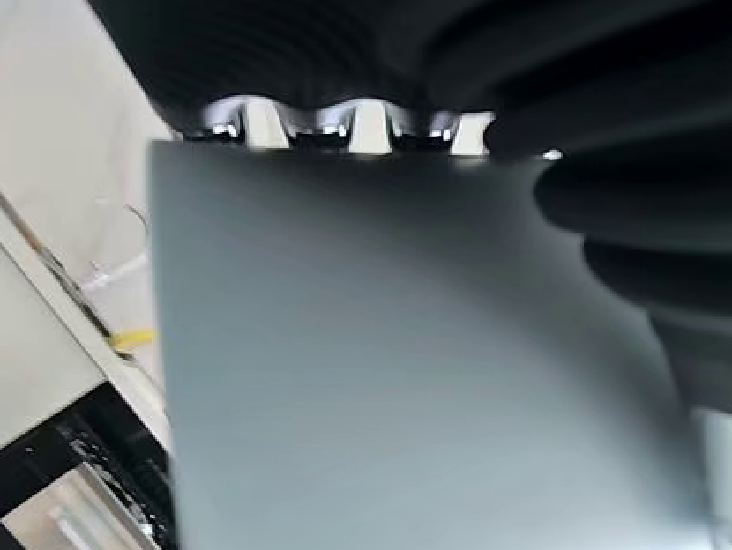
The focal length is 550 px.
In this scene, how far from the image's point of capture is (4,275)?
152.5 centimetres

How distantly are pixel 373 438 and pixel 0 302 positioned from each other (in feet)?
5.602

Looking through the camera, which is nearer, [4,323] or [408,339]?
[408,339]

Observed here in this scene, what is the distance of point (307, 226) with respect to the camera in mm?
89

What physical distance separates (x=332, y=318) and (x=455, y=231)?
2.5 centimetres

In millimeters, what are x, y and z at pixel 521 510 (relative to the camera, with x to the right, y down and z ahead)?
(23, 34, 75)

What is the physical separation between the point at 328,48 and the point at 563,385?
0.057 m

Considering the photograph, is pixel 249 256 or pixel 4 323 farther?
pixel 4 323

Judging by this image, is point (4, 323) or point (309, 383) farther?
point (4, 323)

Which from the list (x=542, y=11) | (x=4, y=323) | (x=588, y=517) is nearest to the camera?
(x=542, y=11)

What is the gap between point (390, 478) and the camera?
7.5 centimetres

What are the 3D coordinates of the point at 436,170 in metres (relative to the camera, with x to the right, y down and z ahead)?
(0.013, -0.018, 0.099)

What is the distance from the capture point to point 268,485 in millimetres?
74

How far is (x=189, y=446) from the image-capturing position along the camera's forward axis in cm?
7.4

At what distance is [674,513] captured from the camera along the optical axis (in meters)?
0.078

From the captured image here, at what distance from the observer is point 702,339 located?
2.45 inches

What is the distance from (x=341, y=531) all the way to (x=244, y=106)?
67mm

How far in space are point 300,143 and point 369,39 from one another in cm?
3.4

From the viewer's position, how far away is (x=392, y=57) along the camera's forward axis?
69mm

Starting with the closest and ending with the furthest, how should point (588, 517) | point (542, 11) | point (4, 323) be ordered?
1. point (542, 11)
2. point (588, 517)
3. point (4, 323)

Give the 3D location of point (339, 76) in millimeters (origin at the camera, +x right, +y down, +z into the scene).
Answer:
(-3, -26, 78)

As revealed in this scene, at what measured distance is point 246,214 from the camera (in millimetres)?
88
